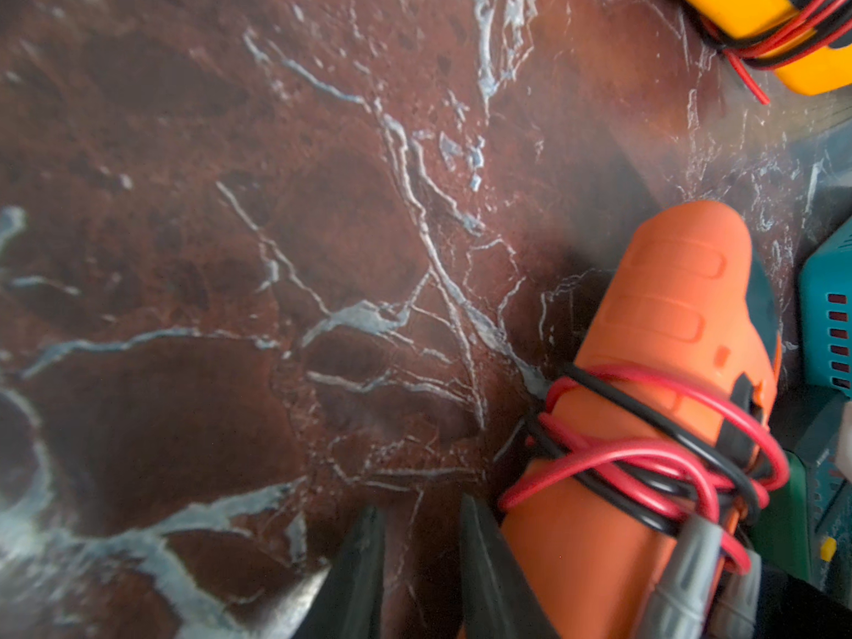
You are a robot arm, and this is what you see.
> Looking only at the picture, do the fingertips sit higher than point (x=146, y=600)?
Yes.
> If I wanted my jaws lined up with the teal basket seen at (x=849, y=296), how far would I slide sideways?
Approximately 24.5 cm right.
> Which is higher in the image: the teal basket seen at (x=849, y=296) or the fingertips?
The teal basket seen at (x=849, y=296) is higher in the image.
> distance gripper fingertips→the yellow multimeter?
19.6 cm in a straight line.
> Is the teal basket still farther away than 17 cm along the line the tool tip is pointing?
no
